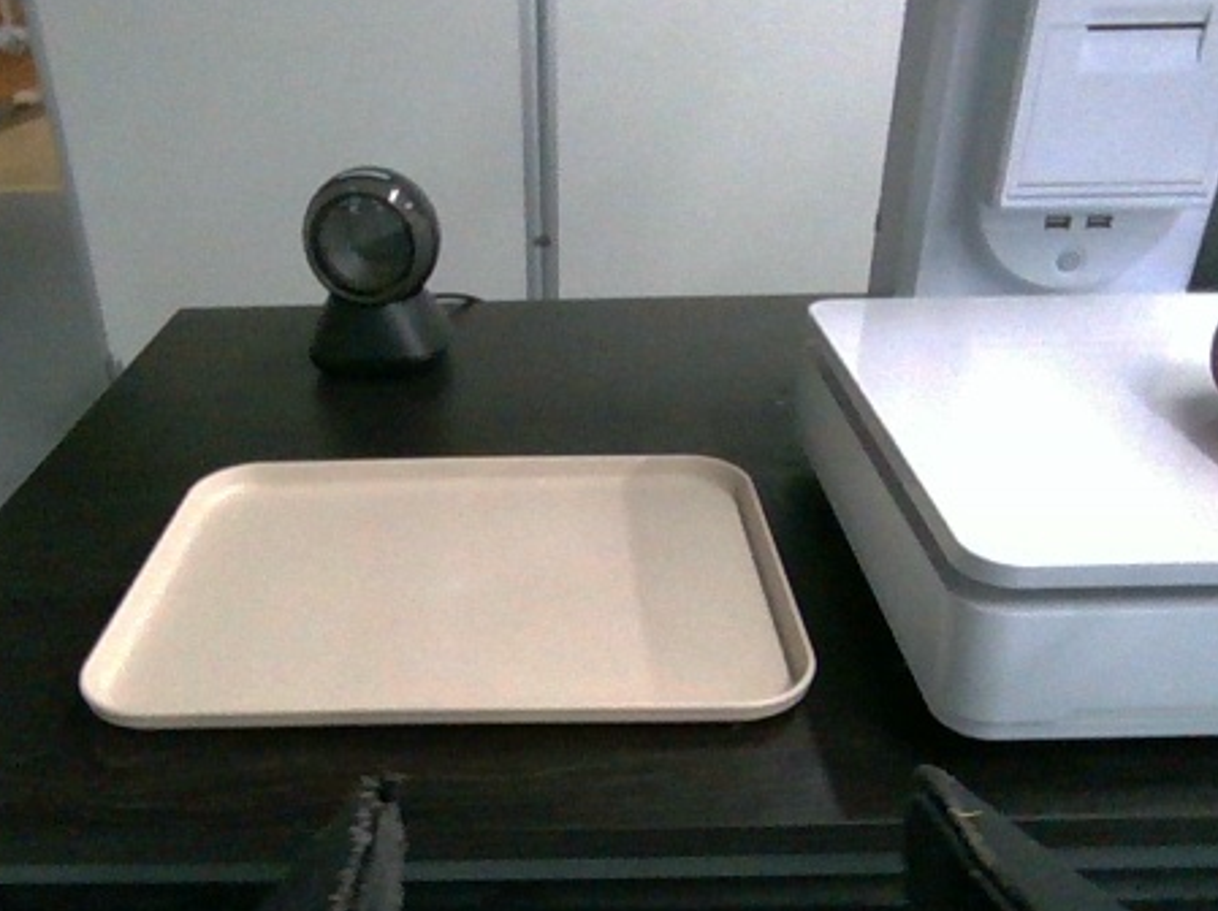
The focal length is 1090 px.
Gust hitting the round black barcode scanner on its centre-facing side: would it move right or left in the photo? left
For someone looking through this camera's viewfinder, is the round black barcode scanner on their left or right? left
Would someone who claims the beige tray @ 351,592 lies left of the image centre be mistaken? no
